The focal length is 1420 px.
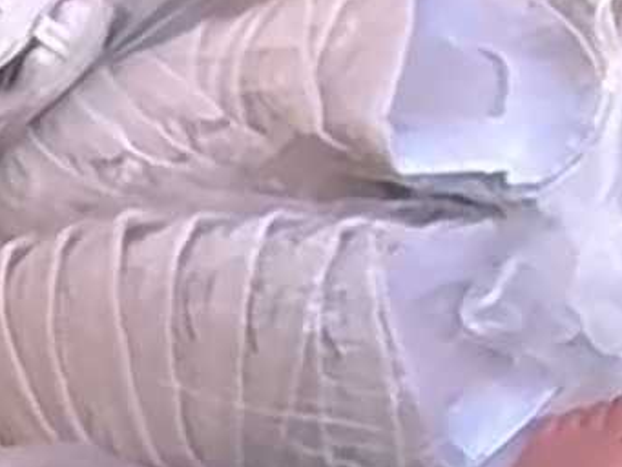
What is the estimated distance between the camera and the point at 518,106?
3.021 ft

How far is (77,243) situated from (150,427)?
120mm

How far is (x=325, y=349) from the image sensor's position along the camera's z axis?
2.765ft

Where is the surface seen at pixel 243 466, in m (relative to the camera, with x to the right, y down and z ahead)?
(-0.042, 0.145, 0.887)

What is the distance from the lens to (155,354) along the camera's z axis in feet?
2.760

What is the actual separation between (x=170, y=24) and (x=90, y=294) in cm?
24.4

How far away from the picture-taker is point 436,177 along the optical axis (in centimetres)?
88.2

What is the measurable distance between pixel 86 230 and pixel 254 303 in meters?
0.117

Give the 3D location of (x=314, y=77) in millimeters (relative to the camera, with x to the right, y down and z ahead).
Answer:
(2, -100, 901)

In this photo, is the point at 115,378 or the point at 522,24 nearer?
the point at 115,378

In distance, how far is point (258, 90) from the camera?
2.963ft

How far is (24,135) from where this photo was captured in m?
0.933

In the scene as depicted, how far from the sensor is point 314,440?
86.9 cm

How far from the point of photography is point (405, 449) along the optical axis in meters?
0.882

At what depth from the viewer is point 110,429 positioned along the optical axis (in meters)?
0.856

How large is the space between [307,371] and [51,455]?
0.156 meters

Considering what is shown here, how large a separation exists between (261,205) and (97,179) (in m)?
0.110

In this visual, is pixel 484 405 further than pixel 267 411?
Yes

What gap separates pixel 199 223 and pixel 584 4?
0.294m

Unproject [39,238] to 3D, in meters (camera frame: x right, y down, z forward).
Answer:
(-0.168, 0.003, 0.875)
